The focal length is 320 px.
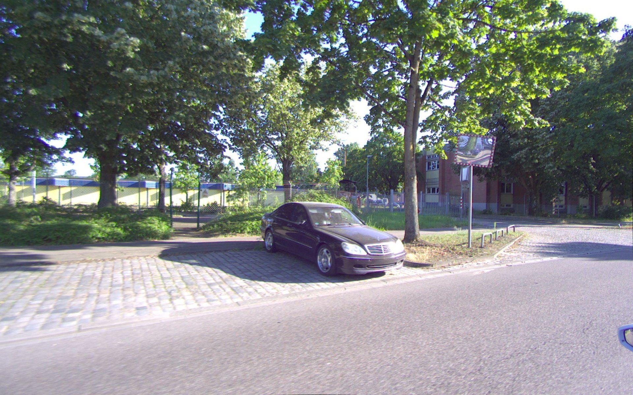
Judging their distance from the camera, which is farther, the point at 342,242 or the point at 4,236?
the point at 4,236

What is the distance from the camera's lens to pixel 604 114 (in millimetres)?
20186

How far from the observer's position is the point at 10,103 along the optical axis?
1277cm

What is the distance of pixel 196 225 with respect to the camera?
13175 mm

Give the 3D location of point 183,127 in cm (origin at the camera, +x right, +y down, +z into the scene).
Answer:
(-661, -339, 1584)

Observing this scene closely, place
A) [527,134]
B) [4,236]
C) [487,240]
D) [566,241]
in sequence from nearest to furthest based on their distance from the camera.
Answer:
[4,236] → [487,240] → [566,241] → [527,134]

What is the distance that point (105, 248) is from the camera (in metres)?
8.64

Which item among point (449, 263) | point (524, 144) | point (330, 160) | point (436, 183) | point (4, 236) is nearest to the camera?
point (449, 263)

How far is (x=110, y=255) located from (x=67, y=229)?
311cm

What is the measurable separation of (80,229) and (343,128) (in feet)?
41.7

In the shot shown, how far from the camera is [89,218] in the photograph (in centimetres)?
1088

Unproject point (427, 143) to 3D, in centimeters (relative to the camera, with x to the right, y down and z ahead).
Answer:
(481, -242, 1441)

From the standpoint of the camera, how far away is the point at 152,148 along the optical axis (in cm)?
1283

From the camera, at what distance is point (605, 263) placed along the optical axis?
8584 mm

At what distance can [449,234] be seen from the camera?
12.7m

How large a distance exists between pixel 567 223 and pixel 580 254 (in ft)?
45.6

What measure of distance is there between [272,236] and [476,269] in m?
5.35

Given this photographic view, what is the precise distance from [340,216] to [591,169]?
32.0 metres

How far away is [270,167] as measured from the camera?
141 feet

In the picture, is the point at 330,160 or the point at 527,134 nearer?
the point at 527,134

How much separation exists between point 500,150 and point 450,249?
83.1ft

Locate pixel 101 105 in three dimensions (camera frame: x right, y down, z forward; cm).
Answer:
(-726, -301, 1082)
